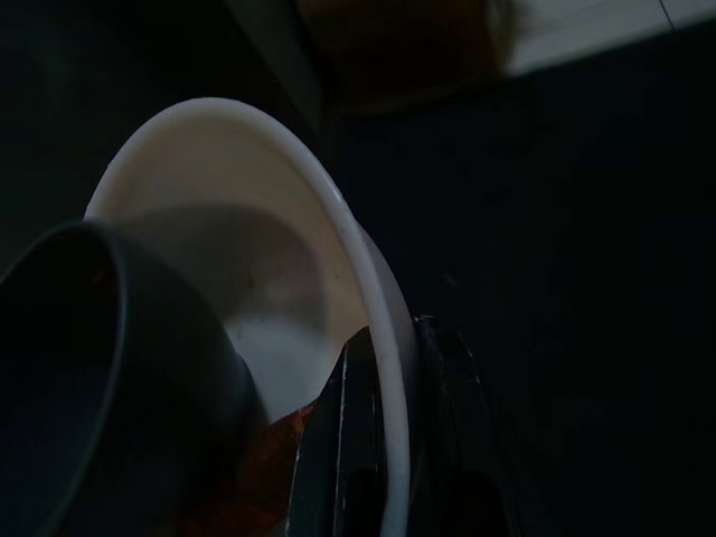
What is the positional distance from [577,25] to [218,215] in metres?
1.037

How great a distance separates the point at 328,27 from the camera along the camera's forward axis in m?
0.865

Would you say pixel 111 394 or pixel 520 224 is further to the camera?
pixel 520 224

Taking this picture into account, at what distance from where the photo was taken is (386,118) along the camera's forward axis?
104.7cm

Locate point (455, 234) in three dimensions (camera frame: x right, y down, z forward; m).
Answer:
(0.179, -0.057, 0.834)

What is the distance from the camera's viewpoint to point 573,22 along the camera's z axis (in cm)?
93.0

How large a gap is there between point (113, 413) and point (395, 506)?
52mm

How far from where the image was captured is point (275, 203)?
125 mm

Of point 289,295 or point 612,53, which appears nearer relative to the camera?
point 289,295

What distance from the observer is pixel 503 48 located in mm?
969

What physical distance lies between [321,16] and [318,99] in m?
0.173

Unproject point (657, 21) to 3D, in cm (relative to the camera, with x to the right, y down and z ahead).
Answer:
(56.0, -45.7, 85.2)

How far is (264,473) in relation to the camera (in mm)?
114

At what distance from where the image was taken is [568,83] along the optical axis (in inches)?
34.30

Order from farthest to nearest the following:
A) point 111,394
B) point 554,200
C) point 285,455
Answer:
point 554,200 → point 285,455 → point 111,394

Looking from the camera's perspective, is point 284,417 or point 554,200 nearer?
point 284,417

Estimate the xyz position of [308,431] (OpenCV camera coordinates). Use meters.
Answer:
(-0.008, 0.026, 0.072)

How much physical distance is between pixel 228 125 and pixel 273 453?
8.1 centimetres

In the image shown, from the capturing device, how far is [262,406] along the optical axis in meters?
0.135

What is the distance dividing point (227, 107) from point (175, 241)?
2.55 inches

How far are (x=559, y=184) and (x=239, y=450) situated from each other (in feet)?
2.662

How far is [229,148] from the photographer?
11.2 centimetres

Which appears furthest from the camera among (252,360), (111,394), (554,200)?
(554,200)
